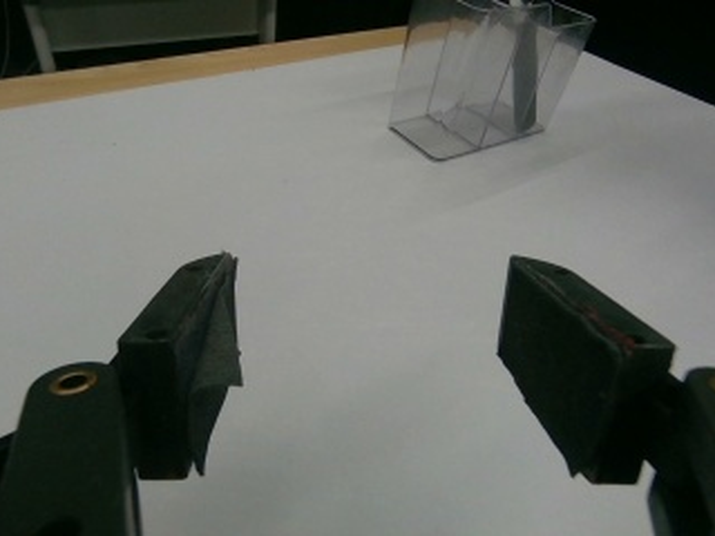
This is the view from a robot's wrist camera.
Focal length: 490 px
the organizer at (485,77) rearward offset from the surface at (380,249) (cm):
4.4
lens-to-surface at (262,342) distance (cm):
21.3
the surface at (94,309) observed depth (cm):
21.0
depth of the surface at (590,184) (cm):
35.9
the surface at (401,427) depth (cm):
19.5
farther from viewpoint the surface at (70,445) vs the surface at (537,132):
surface at (537,132)
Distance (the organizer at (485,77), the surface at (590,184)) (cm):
11.3
